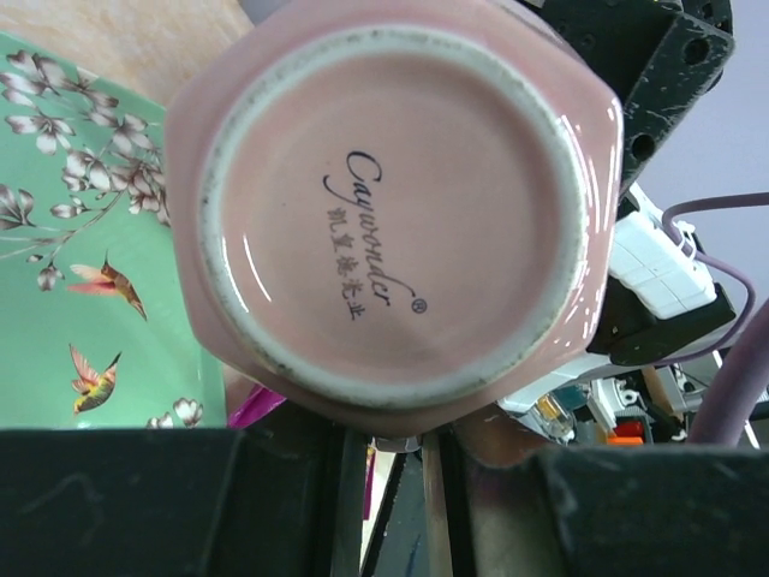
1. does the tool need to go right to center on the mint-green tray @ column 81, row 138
no
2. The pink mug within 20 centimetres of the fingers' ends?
yes
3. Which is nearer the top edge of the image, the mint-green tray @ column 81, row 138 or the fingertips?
the mint-green tray @ column 81, row 138
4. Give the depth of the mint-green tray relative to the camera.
42.6 centimetres
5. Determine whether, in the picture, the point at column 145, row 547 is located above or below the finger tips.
below
